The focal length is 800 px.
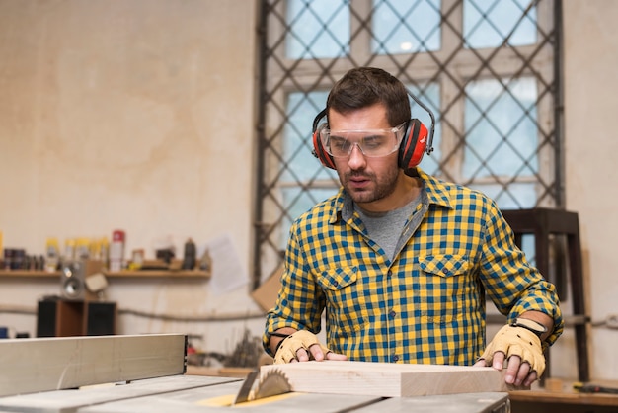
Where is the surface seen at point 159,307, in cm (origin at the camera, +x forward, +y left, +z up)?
(465, 87, -59)

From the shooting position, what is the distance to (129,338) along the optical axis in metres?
1.50

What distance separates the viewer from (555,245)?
404 centimetres

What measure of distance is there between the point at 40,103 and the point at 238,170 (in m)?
1.41

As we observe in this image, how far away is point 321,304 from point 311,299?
7 cm

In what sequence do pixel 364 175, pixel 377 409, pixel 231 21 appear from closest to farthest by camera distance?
pixel 377 409, pixel 364 175, pixel 231 21

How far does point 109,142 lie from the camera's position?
480 cm

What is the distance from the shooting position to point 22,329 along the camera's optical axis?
16.0 ft

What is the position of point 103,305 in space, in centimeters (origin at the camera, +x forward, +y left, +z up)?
(448, 115, -56)

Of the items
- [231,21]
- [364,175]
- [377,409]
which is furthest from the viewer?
[231,21]

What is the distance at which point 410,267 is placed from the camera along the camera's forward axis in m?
1.89

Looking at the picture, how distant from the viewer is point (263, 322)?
175 inches

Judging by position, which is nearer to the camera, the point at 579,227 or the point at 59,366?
the point at 59,366

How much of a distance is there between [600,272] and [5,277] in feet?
11.4

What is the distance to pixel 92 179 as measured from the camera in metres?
4.83

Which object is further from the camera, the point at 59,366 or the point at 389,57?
the point at 389,57

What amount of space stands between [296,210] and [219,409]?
347 centimetres

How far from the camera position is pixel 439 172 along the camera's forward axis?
4.30 m

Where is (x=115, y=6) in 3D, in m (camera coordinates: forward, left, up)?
(4.88, 1.18, 1.22)

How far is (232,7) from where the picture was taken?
4.64 meters

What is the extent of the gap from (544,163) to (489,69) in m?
0.58

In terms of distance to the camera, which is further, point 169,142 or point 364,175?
point 169,142

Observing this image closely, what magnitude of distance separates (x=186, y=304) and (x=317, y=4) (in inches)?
74.0
